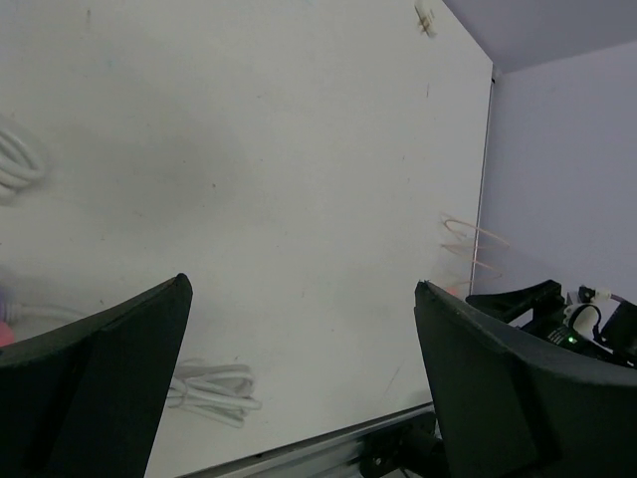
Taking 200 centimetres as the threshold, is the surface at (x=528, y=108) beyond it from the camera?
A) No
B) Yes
A)
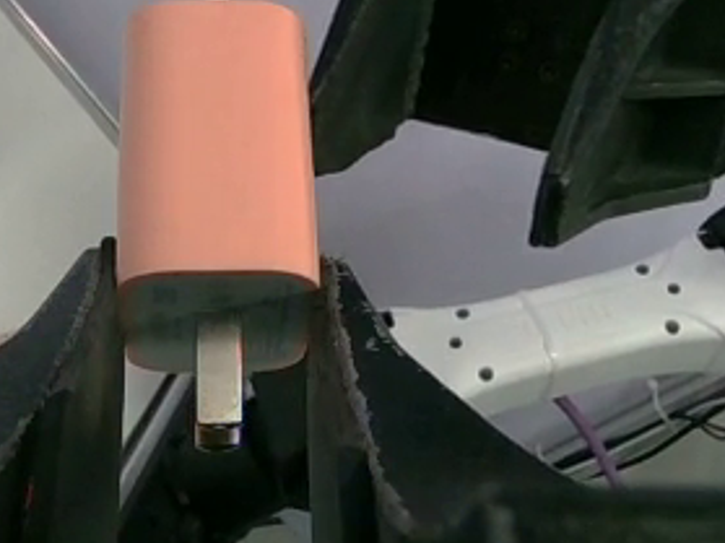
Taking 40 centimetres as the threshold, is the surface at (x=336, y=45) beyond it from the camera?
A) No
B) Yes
A)
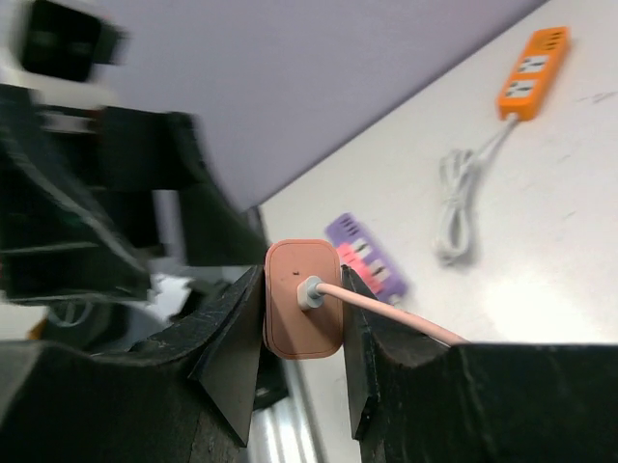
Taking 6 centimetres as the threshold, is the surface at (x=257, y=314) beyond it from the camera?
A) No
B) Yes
B)
